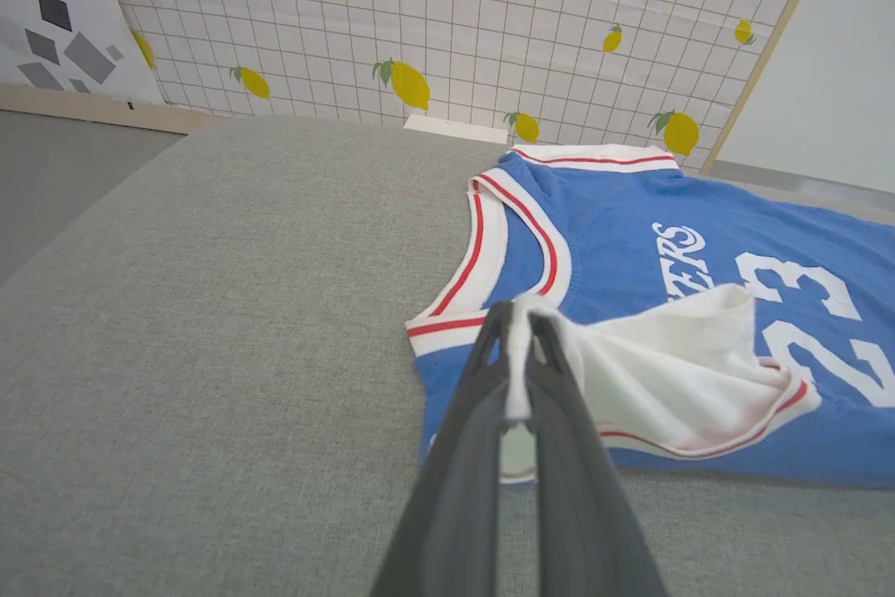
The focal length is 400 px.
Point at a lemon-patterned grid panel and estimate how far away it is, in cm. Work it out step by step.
Location: (468, 57)
Edge pixels: (158, 86), (743, 86)
Size in the image = 743 - 158 = 585 px
True size ~ 129.1 cm
Distance = focal length * true size / size in the image = 400 * 129.1 / 585 = 88.3 cm
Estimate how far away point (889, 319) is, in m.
0.28
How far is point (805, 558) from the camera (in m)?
0.17
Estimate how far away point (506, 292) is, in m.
0.25
